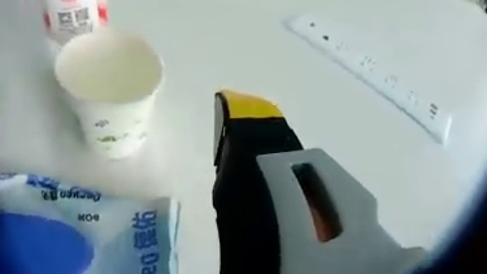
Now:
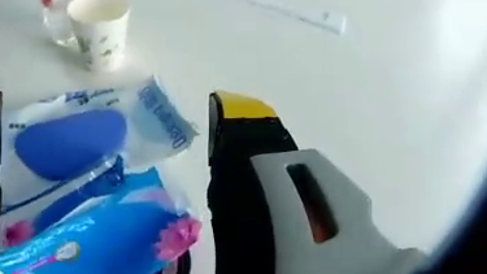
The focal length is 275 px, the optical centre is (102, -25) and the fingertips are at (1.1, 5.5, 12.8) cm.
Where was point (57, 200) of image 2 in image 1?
out of view
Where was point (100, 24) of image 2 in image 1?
[100, 104]
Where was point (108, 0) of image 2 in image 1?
[123, 62]
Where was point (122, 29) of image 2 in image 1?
[143, 111]
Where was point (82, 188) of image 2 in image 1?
out of view
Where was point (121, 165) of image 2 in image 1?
out of view
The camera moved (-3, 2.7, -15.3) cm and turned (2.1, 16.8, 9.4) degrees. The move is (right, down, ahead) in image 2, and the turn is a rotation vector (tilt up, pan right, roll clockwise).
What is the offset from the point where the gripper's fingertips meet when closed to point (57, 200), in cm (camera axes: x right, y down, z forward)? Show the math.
Same point in image 1: out of view, so can't triangulate
Depth ≈ 15.8 cm
Right of the camera ≈ -3.5 cm
Down from the camera ≈ 17.5 cm
Offset = (right, down, depth) - fingertips = (-3.5, 17.5, 15.8) - (1.1, 5.5, 12.8) = (-4.6, 12.0, 3.0) cm
Between the fingers? no
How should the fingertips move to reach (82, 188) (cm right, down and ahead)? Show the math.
Same point in image 1: out of view, so can't triangulate
Depth ≈ 16.7 cm
Right of the camera ≈ -1.6 cm
Down from the camera ≈ 16.8 cm
Offset = (right, down, depth) - fingertips = (-1.6, 16.8, 16.7) - (1.1, 5.5, 12.8) = (-2.7, 11.3, 3.9) cm
Between the fingers? no
